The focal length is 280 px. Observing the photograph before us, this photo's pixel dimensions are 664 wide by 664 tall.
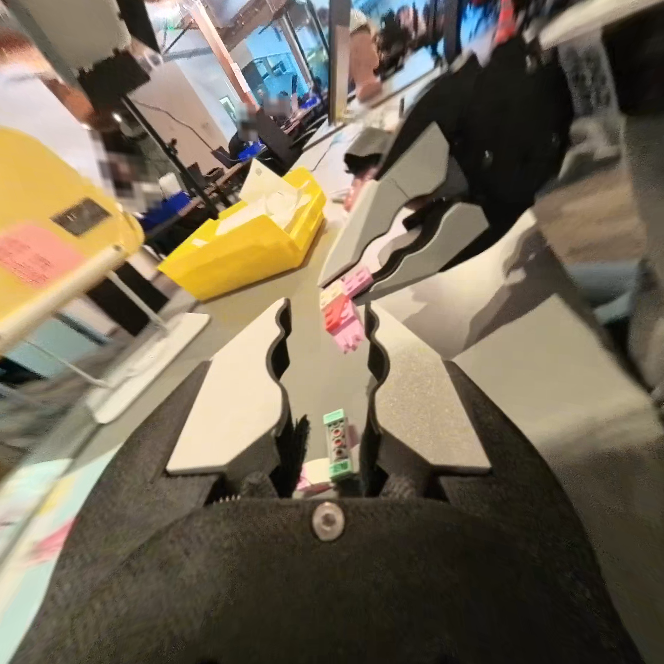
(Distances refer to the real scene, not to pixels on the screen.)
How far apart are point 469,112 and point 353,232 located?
0.081 meters

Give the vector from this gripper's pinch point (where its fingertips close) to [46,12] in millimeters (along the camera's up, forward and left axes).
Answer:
(631, 411, 577)

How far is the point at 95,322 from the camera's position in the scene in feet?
11.582

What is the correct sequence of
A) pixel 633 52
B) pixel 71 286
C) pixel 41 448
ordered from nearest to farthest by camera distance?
pixel 633 52, pixel 71 286, pixel 41 448

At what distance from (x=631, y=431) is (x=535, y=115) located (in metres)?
0.170

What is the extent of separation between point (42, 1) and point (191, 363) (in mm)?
790

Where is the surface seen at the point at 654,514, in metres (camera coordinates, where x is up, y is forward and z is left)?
(-0.077, 0.117, -0.135)

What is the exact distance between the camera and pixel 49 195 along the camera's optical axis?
0.422m

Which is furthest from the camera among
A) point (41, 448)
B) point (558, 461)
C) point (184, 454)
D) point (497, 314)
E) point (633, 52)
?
point (41, 448)

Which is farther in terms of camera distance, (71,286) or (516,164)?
(71,286)

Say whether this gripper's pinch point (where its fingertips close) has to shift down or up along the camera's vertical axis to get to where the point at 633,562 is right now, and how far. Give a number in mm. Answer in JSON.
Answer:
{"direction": "down", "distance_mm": 107}

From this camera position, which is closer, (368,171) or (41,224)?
(368,171)

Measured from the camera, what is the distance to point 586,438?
145mm

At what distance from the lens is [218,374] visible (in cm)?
8.7

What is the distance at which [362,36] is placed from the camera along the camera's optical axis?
5.106ft

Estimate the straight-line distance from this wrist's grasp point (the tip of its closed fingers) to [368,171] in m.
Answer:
0.084

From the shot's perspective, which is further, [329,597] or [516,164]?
[516,164]

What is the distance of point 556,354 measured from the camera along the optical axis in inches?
7.06

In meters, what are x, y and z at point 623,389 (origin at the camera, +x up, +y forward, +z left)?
(-0.031, 0.151, -0.158)

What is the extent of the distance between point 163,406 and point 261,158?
428.6 cm

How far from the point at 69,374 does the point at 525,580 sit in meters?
4.615

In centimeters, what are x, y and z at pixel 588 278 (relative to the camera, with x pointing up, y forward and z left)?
(4.3, 22.7, -20.9)

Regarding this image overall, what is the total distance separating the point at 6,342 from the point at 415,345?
49.9cm

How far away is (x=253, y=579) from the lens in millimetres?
43

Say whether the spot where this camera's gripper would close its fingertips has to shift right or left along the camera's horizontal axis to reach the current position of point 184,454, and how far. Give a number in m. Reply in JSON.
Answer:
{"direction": "left", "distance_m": 0.035}

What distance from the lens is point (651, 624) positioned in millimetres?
101

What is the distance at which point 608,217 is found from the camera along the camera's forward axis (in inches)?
44.63
